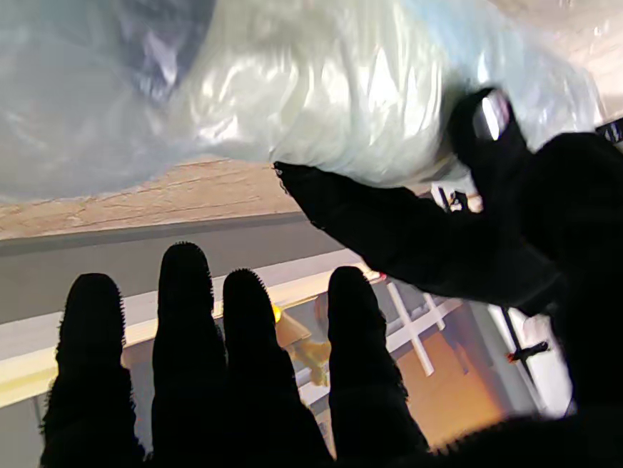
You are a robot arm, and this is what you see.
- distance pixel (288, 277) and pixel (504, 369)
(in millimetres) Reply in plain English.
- Measured point to point, pixel (288, 277) and pixel (504, 369) are 750 mm apart.
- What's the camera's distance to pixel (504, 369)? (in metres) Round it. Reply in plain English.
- The camera is separated from pixel (504, 369) by 1.07 m.
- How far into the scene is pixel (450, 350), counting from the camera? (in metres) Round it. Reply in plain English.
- In camera coordinates, pixel (450, 350) has a depth of 0.90 m.
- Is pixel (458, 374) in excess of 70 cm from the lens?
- yes
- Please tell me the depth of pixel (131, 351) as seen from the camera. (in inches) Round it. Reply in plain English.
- Measured from the camera, pixel (131, 351) is 16 in away.
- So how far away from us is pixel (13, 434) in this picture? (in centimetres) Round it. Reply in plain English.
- Pixel (13, 434) appears at a camera distance of 30 cm.
